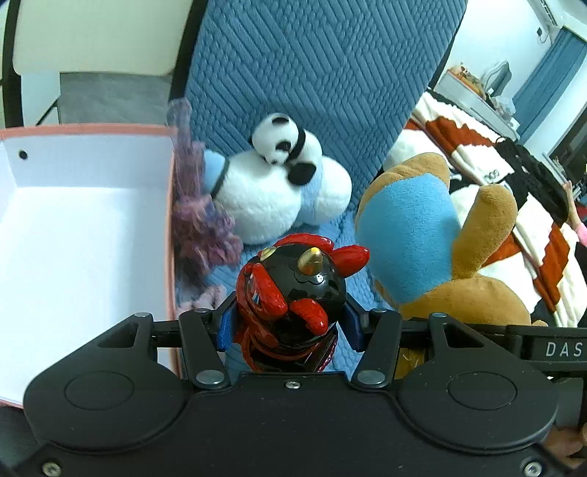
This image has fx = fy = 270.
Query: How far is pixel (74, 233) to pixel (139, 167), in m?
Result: Approximately 0.143 metres.
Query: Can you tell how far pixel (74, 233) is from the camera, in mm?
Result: I'd say 306 millimetres.
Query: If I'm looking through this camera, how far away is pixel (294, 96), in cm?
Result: The camera is 35.9 centimetres from pixel (294, 96).
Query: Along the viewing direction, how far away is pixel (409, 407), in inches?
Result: The camera is 1.9 inches from pixel (409, 407).
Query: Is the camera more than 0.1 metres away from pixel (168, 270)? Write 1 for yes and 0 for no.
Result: 1
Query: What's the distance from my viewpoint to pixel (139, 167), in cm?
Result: It's roughly 36.5 centimetres from the lens.
